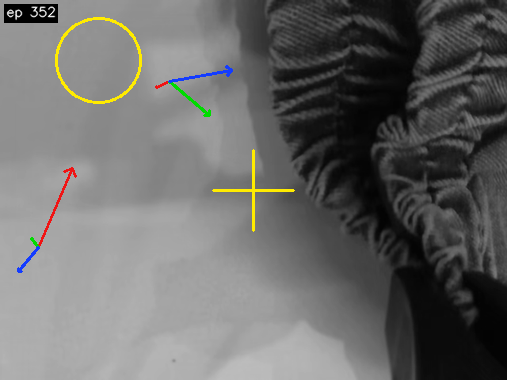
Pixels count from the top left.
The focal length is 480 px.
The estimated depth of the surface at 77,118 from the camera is 14.1 centimetres.
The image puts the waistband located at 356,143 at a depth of 13.4 centimetres.
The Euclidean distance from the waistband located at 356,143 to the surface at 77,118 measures 7.9 centimetres.
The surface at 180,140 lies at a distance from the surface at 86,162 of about 2.9 centimetres.
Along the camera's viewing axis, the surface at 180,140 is 15.3 centimetres out.
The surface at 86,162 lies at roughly 14.5 centimetres from the camera.
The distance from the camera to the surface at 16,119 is 13.5 centimetres.
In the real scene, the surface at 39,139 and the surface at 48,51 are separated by 2.4 centimetres, point to point.
